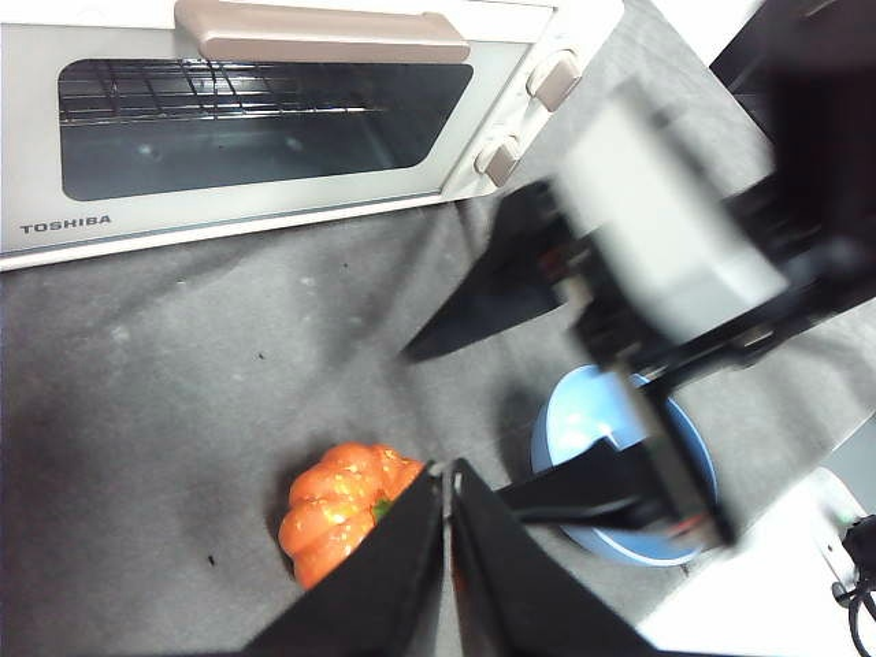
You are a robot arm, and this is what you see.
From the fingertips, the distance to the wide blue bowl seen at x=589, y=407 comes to 14.0 inches.
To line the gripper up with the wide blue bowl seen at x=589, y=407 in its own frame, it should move 4.1 inches right and 5.7 inches down.
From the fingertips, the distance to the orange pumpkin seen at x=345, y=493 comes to 8.5 inches.
